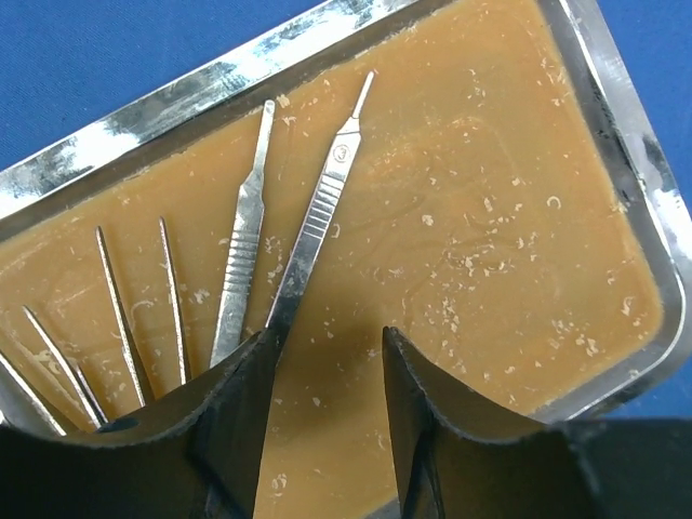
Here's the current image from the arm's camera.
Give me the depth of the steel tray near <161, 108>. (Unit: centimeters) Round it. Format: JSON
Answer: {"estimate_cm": 13}
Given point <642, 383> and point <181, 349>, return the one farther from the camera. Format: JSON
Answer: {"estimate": "point <642, 383>"}
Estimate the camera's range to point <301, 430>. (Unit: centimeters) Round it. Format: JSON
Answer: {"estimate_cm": 16}
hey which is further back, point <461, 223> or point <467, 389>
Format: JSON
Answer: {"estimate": "point <461, 223>"}
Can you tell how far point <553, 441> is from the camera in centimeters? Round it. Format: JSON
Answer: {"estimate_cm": 4}
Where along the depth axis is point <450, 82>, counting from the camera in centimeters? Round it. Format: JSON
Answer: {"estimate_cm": 15}
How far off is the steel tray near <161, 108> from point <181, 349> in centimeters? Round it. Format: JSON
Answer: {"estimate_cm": 8}
